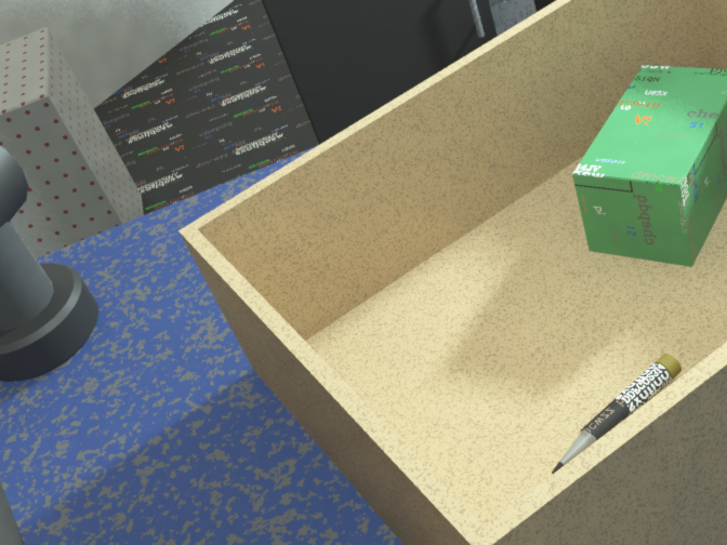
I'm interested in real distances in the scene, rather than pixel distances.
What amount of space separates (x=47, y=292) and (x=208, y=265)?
0.215 metres

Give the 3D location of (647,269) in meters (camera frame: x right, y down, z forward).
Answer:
(0.174, -0.002, 0.650)

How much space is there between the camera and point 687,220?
61.8 cm

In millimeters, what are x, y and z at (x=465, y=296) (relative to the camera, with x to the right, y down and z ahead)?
(66, 16, 681)

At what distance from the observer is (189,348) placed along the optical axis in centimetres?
73.2

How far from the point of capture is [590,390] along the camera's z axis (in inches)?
23.33

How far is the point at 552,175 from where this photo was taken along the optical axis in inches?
29.39

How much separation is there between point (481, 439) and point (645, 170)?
184mm

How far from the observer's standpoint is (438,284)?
69.8 centimetres

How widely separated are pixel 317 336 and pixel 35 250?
1.811 metres

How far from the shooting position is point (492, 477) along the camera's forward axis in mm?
569

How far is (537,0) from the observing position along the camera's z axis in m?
2.162

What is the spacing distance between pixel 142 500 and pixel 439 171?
10.88 inches

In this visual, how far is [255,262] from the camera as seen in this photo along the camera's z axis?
64.9cm

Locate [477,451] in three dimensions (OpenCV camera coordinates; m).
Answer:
(0.063, 0.099, 0.585)

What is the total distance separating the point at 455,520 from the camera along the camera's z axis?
412mm
